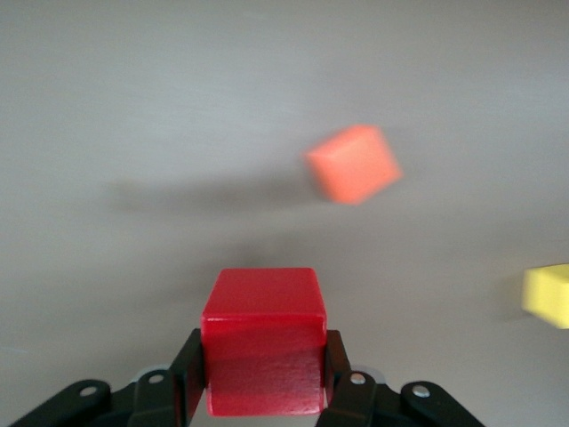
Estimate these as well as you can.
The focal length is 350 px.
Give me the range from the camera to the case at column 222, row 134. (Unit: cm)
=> not in this picture
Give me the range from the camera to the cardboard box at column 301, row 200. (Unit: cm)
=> not in view
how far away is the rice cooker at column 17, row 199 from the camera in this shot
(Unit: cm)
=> not in the image
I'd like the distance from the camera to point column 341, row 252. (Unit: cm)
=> 35.1
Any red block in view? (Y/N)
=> Y
